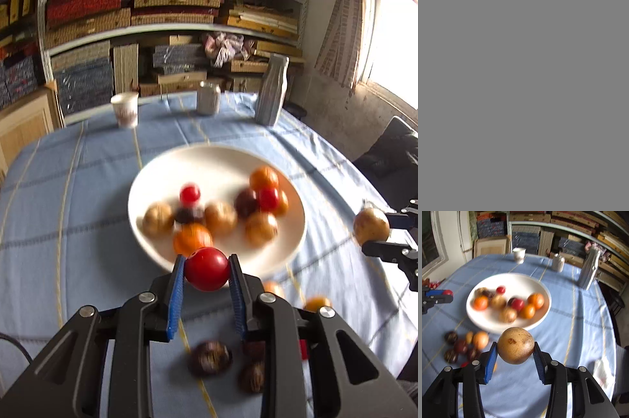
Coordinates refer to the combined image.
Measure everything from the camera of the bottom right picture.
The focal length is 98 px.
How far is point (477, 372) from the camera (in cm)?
6.5
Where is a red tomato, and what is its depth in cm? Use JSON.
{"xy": [447, 292], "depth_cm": 16.4}
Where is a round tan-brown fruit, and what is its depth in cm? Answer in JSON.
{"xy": [516, 347], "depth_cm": 9.8}
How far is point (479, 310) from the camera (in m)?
0.267
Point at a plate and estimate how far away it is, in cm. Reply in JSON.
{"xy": [515, 279], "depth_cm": 35.9}
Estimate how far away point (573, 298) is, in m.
0.329
